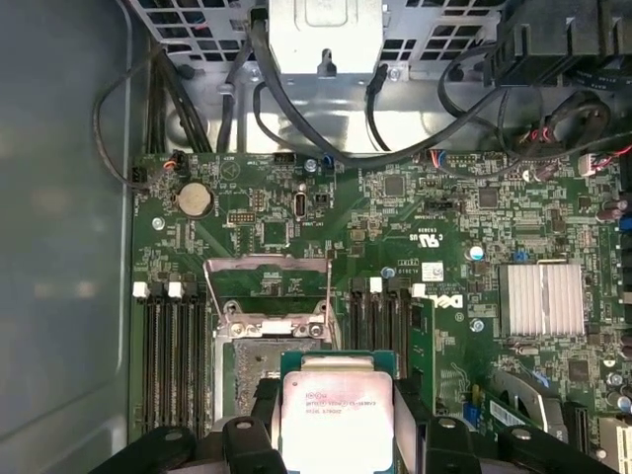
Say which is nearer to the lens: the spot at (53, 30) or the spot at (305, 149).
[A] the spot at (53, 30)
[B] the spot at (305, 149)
A
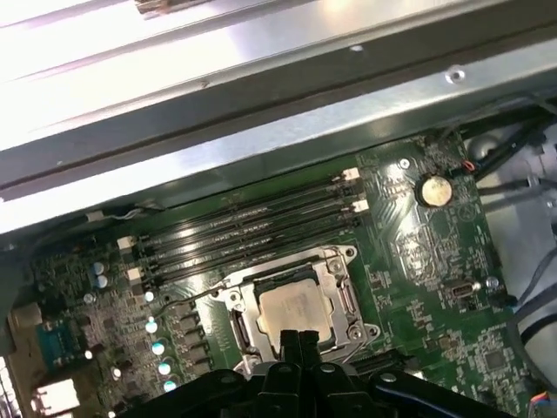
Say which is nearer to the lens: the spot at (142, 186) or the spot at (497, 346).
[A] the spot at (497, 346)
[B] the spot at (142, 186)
B
